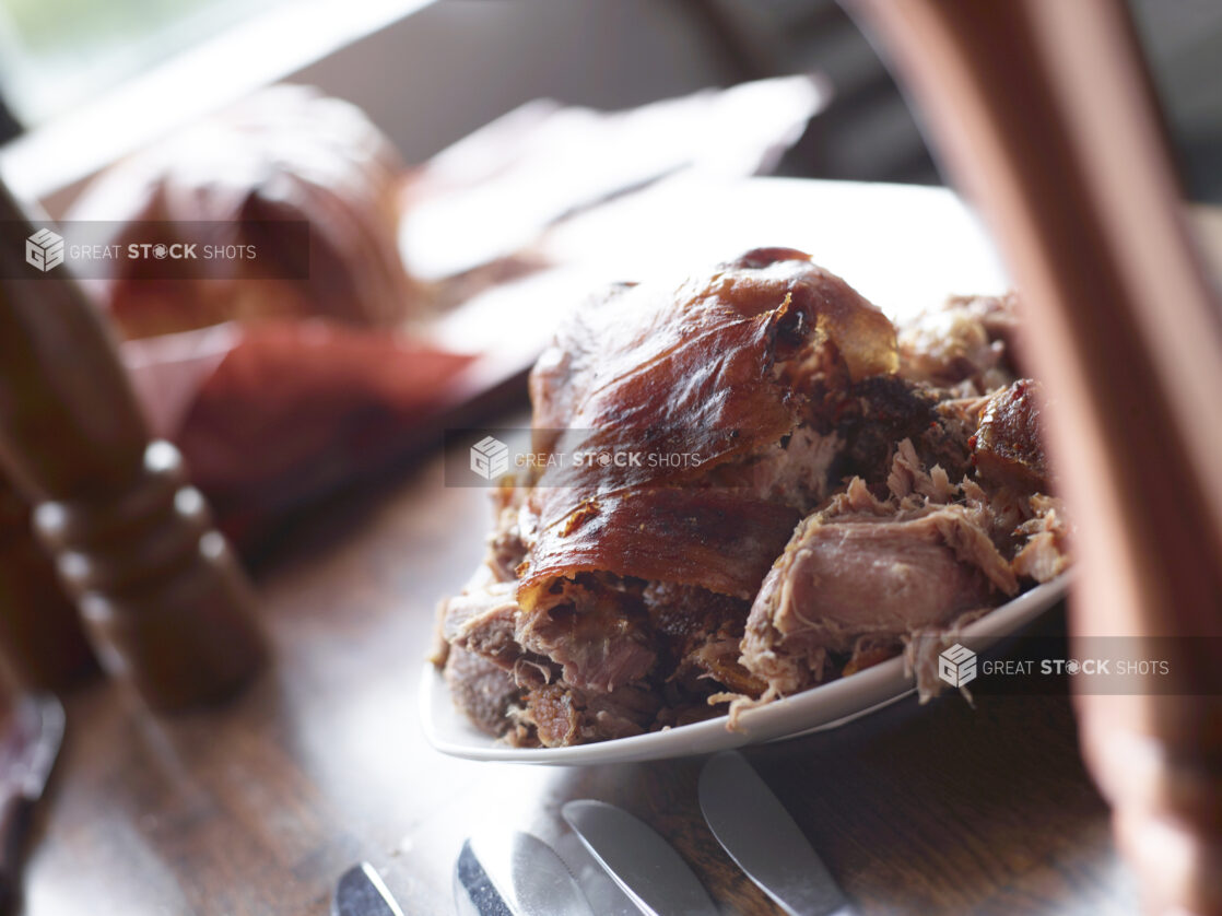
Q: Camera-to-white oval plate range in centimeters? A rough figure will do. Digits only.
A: 55
